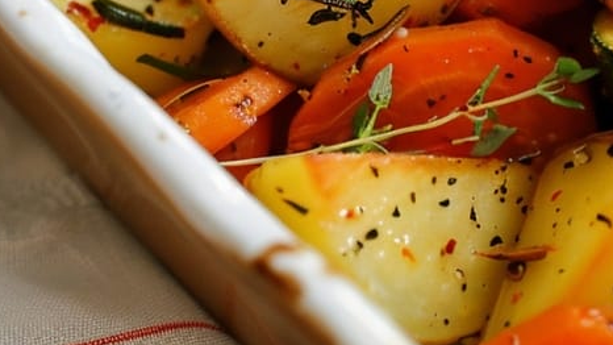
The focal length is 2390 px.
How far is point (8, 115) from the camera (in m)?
0.45
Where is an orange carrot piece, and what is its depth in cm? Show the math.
Position in the image: (442, 91)
Edges: (308, 98), (584, 91)
Size in the image = √((584 − 308)² + (98 − 91)²) = 276 px
True size ≈ 4.5 cm
Depth = focal length × true size / size in the image = 2390 × 4.5 / 276 = 39.0 cm
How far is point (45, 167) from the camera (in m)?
0.44
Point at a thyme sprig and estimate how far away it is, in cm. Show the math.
Position in the image: (471, 111)
Edges: (222, 162), (596, 74)
Size in the image = √((596 − 222)² + (162 − 74)²) = 384 px
True size ≈ 6.2 cm
Depth = focal length × true size / size in the image = 2390 × 6.2 / 384 = 38.6 cm
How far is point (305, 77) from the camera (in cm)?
40.1
